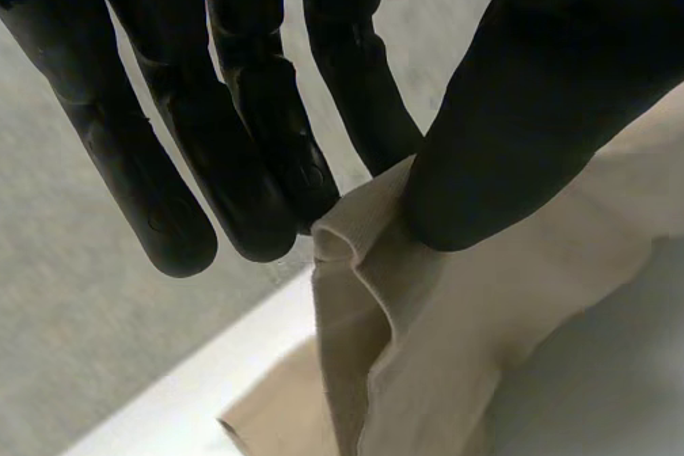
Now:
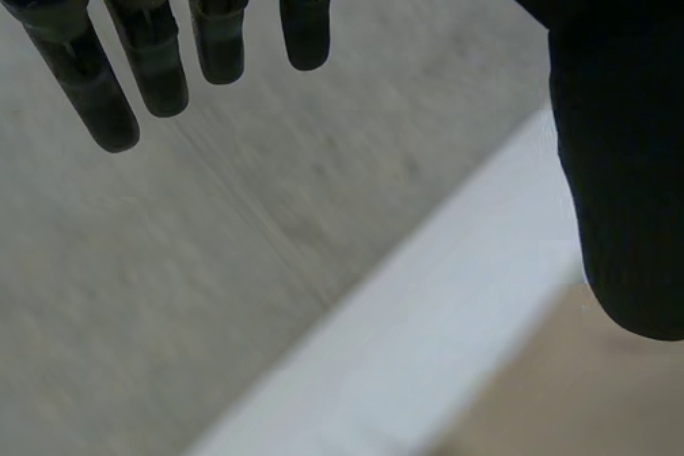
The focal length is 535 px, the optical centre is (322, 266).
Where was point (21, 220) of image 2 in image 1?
[45, 194]
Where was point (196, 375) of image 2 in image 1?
[167, 324]
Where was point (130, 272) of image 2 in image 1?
[124, 241]
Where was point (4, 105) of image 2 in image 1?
[40, 105]
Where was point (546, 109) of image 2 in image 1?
hidden
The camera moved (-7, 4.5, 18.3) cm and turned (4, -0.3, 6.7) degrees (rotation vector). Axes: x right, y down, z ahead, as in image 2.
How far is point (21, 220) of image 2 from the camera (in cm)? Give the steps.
In image 1: (45, 194)
Lens distortion: small
Without the rotation = (45, 194) rotated by (-4, 0.3, -6.7) degrees = (46, 264)
Parallax in y = 264 - 220 = 44 px
Pixels from centre = 264 - 266 = -2 px
Depth = (focal length * move down - pixels from centre * move ahead) / parallax = (535 * 4.5 - (-2) * 18.3) / 44 = (2407.5 - (-36.6)) / 44 = 2444.1 / 44 = 55.5 cm
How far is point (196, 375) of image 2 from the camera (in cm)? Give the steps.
In image 1: (167, 324)
Lens distortion: small
Without the rotation = (167, 324) rotated by (-4, 0.3, -6.7) degrees = (178, 380)
Parallax in x = 178 - 196 = -18 px
Pixels from centre = 178 - 322 = -144 px
Depth = (focal length * move right - pixels from centre * move ahead) / parallax = (535 * (-7) - (-144) * 18.3) / (-18) = (-3745 - (-2635.2)) / (-18) = -1109.8 / (-18) = 61.7 cm
